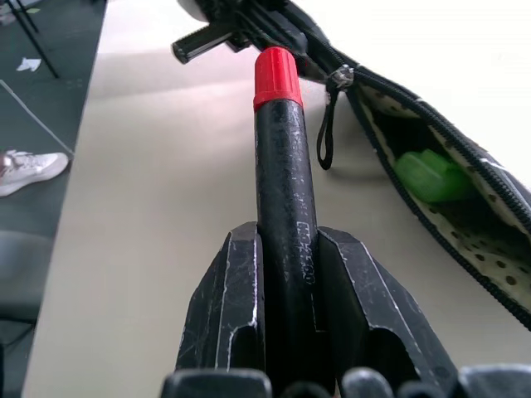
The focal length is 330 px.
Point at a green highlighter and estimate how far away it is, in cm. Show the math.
Pixel: (431, 176)
Endpoints: (416, 196), (450, 161)
Apparent size = sqrt((450 - 416)^2 + (196 - 161)^2) = 49 px
Physical size ≈ 2.4 cm
Distance from the camera = focal length * physical size / apparent size = 330 * 2.4 / 49 = 16.2 cm
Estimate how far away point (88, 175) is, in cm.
24.1
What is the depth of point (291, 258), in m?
0.081
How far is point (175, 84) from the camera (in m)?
0.299
